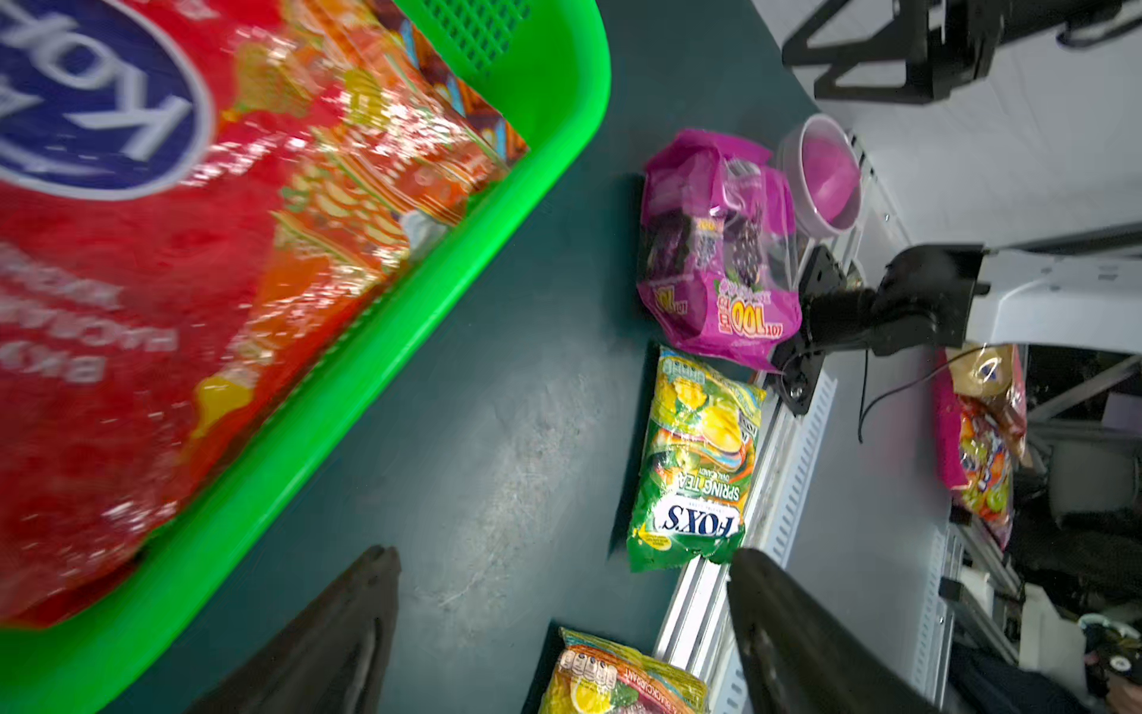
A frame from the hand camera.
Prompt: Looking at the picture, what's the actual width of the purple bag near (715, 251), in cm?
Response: Somewhere near 13.5 centimetres.

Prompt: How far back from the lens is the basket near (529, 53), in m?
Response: It's about 0.237 metres away.

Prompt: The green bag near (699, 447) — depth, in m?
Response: That's 0.324 metres.

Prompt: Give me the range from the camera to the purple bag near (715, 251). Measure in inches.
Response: 11.8 inches from the camera.

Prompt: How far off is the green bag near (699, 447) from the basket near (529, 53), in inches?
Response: Approximately 11.3 inches.

